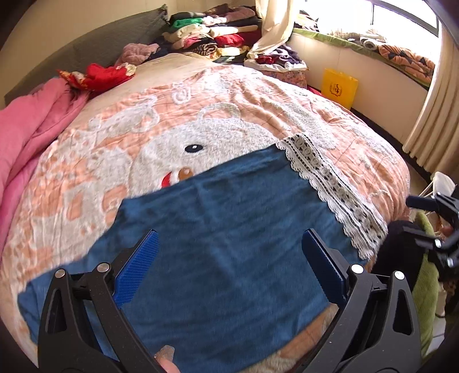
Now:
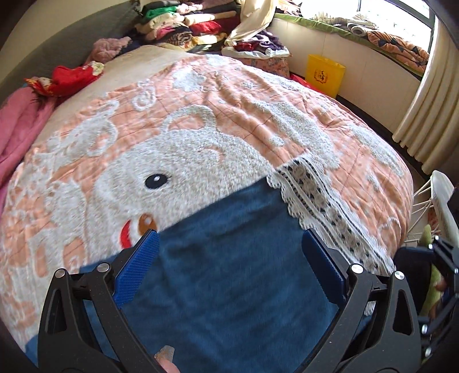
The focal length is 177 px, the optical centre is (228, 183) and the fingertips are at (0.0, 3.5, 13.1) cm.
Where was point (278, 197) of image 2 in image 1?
[284, 156]
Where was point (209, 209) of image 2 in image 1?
[234, 161]
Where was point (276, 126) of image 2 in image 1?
[286, 118]
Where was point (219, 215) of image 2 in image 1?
[242, 164]
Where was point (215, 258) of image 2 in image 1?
[238, 188]
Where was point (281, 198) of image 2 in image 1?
[286, 157]
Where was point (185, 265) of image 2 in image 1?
[215, 194]
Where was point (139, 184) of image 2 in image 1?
[180, 149]
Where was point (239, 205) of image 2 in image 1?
[256, 159]
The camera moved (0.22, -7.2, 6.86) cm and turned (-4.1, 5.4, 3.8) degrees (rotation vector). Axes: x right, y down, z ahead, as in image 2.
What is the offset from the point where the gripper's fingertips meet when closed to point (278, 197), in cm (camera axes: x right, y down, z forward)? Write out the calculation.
Same point in image 1: (284, 156)
Lens distortion: small
Without the rotation = (284, 156) rotated by (4.1, -5.4, -3.8) degrees = (264, 141)
Parallax in y = 141 - 197 = -56 px
Pixels from centre = 141 - 183 = -42 px
Depth = (focal length * move down - pixels from centre * move ahead) / parallax = (177 * (-7.2) - (-42) * 6.86) / (-56) = (-1274.4 - (-288.12)) / (-56) = -986.28 / (-56) = 17.6 cm
Right of the camera ≈ 5.1 cm
Down from the camera ≈ 1.5 cm
From the fingertips = (right, down, depth) - fingertips = (5.1, 1.5, 17.6) - (0.0, 3.5, 13.1) = (5.1, -2.0, 4.5) cm
If I closed now, would that point be between the fingertips? no
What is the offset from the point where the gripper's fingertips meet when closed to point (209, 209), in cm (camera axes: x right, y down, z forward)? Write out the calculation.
Same point in image 1: (234, 161)
Lens distortion: small
Without the rotation = (234, 161) rotated by (4.1, -5.4, -3.8) degrees = (215, 148)
Parallax in y = 148 - 209 = -61 px
Pixels from centre = 148 - 183 = -35 px
Depth = (focal length * move down - pixels from centre * move ahead) / parallax = (177 * (-7.2) - (-35) * 6.86) / (-61) = (-1274.4 - (-240.1)) / (-61) = -1034.3 / (-61) = 17.0 cm
Right of the camera = (x - centre x) * depth / focal length = (209 - 228) * 17.0 / 177 = -1.8 cm
Down from the camera = (y - centre y) * depth / focal length = (209 - 183) * 17.0 / 177 = 2.5 cm
From the fingertips = (right, down, depth) - fingertips = (-1.8, 2.5, 17.0) - (0.0, 3.5, 13.1) = (-1.8, -1.0, 3.9) cm
If I closed now, would that point be between the fingertips? no
